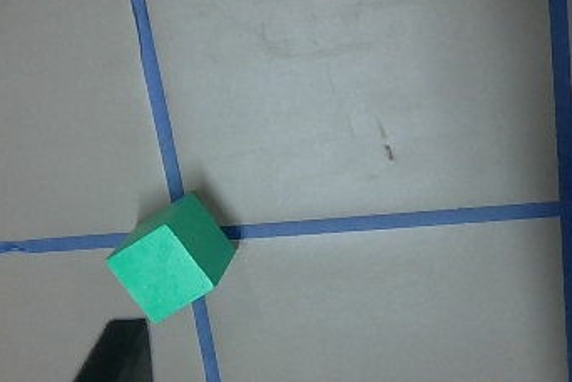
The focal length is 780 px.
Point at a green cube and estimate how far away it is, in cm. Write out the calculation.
Position in the image: (176, 253)
Opposite edges: (130, 292), (217, 223)
Size in the image = √((217 − 130)² + (292 − 223)²) = 111 px
Actual size ≈ 6.6 cm
Distance = focal length × actual size / size in the image = 780 × 6.6 / 111 = 46.4 cm
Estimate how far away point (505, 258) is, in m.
0.477
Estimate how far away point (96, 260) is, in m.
0.521
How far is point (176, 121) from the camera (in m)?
0.483
